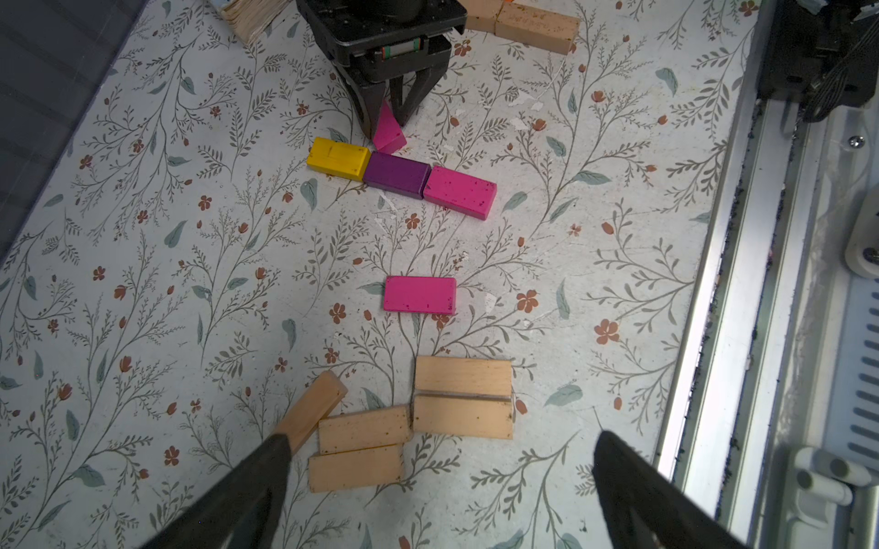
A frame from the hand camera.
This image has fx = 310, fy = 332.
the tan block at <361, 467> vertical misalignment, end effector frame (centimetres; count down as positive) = 14.6
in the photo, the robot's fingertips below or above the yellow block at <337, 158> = below
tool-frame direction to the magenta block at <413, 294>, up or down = down
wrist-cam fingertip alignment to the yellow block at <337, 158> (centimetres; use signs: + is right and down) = -9.8, -4.6
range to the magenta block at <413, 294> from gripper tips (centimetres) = 16.8
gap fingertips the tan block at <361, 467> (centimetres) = 18.1
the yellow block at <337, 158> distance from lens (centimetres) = 29.7
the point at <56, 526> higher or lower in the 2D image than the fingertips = lower
